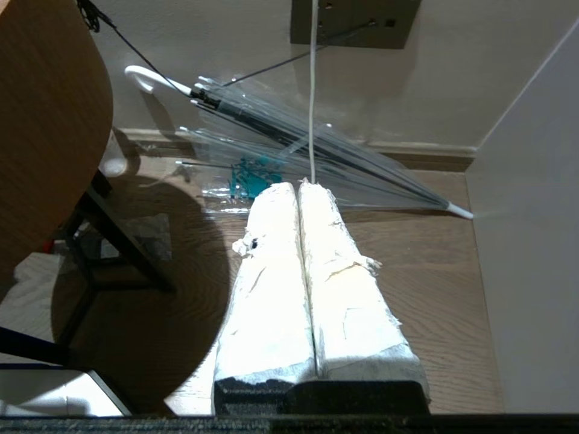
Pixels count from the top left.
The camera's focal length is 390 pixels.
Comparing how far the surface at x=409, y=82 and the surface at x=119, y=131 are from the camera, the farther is the surface at x=119, y=131.
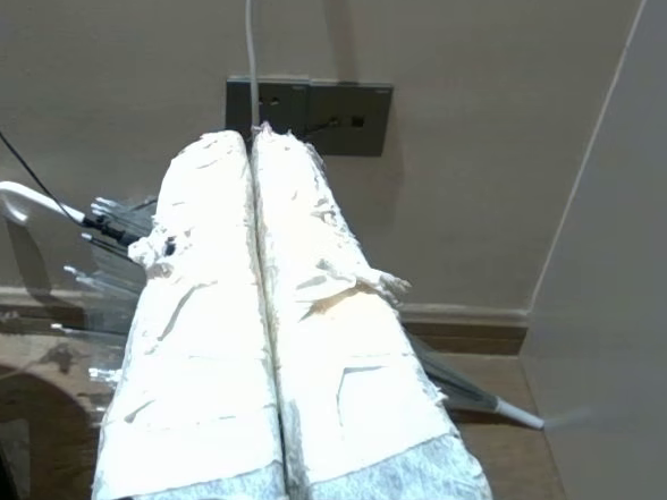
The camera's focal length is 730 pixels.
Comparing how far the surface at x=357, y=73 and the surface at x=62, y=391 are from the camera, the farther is the surface at x=62, y=391.
